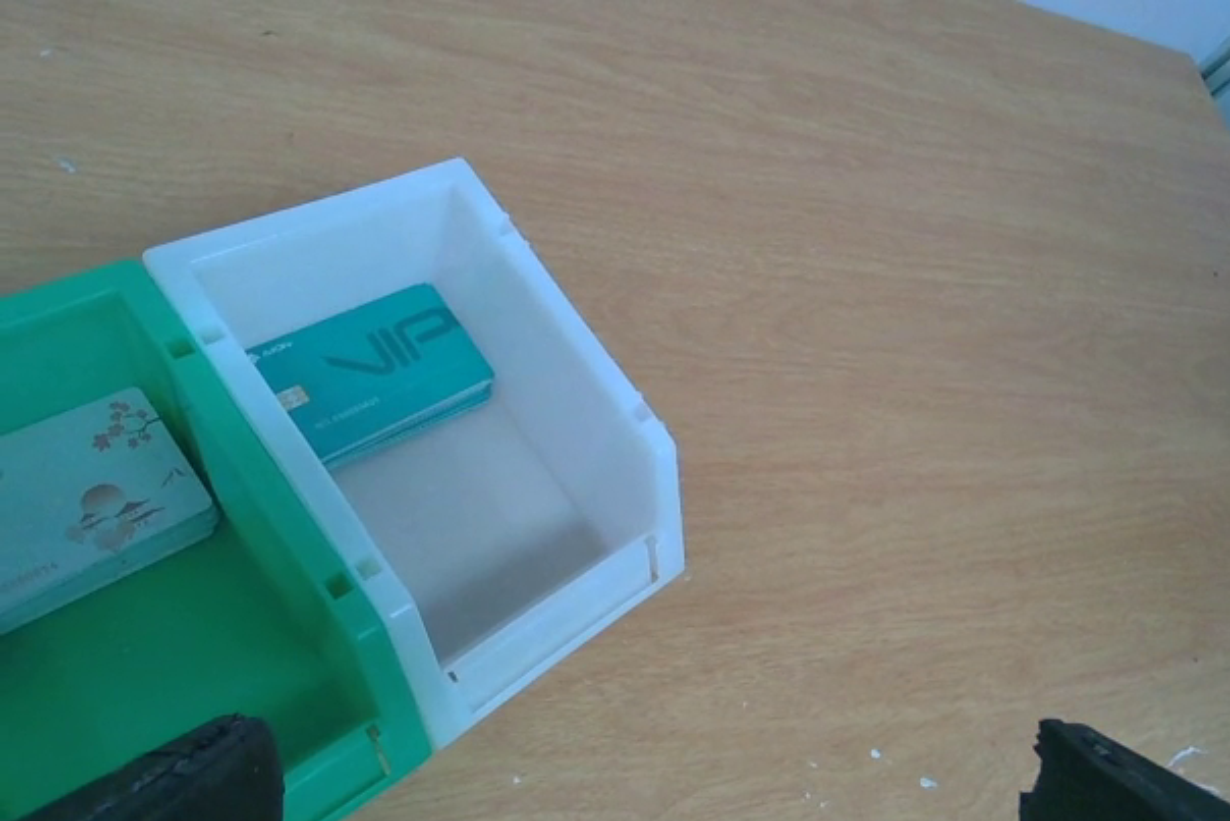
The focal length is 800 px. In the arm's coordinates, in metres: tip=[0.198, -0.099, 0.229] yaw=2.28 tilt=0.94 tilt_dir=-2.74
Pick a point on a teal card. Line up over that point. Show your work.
Teal card: pixel (363, 377)
Where the gripper would land: (414, 813)
Error right in the picture ≈ -0.042 m
Error up in the picture ≈ 0.161 m
Picture right, in the arm's axes = (cos(yaw), sin(yaw)) = (cos(2.28), sin(2.28)) = (-0.651, 0.759)
Picture up, in the arm's axes = (-sin(yaw), cos(yaw)) = (-0.759, -0.651)
Move = error right * picture right + error up * picture up = -0.042 * (-0.651, 0.759) + 0.161 * (-0.759, -0.651) = (-0.095, -0.137) m
Target = tip + move = (0.198, -0.099) + (-0.095, -0.137) = (0.103, -0.236) m
Length of the move = sqrt((-0.095)^2 + (-0.137)^2) = 0.167 m
Lined up before moving (within 0.02 m)? 0.167 >= 0.02, so no
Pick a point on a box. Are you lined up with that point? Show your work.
Box: pixel (514, 528)
Where the gripper would land: (414, 813)
Error right in the picture ≈ 0.028 m
Error up in the picture ≈ 0.113 m
Picture right, in the arm's axes = (cos(yaw), sin(yaw)) = (cos(2.28), sin(2.28)) = (-0.651, 0.759)
Picture up, in the arm's axes = (-sin(yaw), cos(yaw)) = (-0.759, -0.651)
Move = error right * picture right + error up * picture up = 0.028 * (-0.651, 0.759) + 0.113 * (-0.759, -0.651) = (-0.104, -0.052) m
Target = tip + move = (0.198, -0.099) + (-0.104, -0.052) = (0.094, -0.151) m
Length of the move = sqrt((-0.104)^2 + (-0.052)^2) = 0.116 m
Lined up (within 0.02 m)? 0.116 >= 0.02, so no
